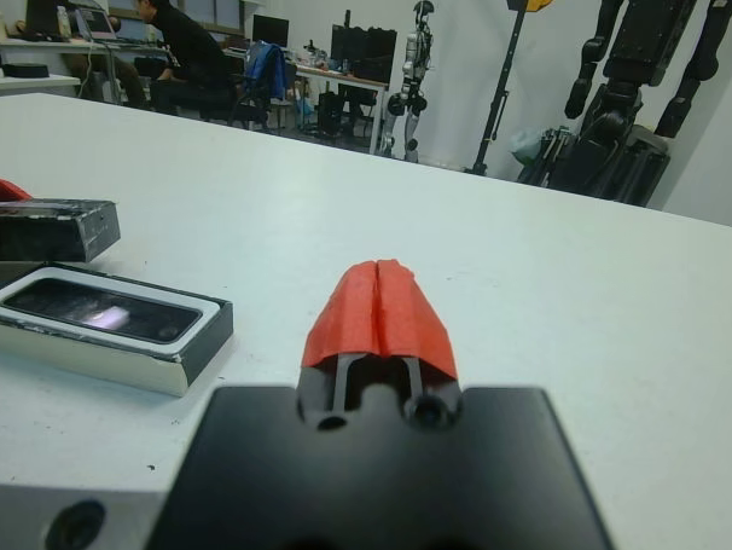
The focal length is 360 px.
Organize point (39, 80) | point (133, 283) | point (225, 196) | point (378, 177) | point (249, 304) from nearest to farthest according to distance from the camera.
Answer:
point (133, 283)
point (249, 304)
point (225, 196)
point (378, 177)
point (39, 80)

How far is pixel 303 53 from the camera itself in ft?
9.999

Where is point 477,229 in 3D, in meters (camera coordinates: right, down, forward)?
(0.124, -0.050, 0.402)

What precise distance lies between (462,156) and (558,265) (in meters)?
2.480

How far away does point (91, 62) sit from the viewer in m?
1.998

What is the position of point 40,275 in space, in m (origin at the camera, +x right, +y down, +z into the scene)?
(-0.168, 0.000, 0.187)

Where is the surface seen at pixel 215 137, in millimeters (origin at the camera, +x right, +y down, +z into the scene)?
(-234, -213, 584)

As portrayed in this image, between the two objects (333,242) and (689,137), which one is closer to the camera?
(333,242)

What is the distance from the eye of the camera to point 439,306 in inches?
10.01

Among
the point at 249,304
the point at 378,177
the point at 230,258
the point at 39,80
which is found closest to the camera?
the point at 249,304

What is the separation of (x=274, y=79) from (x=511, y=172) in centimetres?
165.5

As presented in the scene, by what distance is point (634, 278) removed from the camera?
350 millimetres

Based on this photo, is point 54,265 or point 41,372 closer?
point 41,372

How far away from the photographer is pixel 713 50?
984 millimetres

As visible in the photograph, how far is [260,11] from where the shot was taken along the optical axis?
123.51 inches

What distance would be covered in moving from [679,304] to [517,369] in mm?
221

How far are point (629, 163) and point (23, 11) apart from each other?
299.9 cm

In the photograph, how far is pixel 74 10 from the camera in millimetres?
1736

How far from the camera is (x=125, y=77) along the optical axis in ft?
7.580

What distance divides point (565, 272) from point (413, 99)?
2109 mm

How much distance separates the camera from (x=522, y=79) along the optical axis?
2.365 metres

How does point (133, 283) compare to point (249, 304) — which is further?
point (249, 304)

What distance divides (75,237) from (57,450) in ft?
0.382
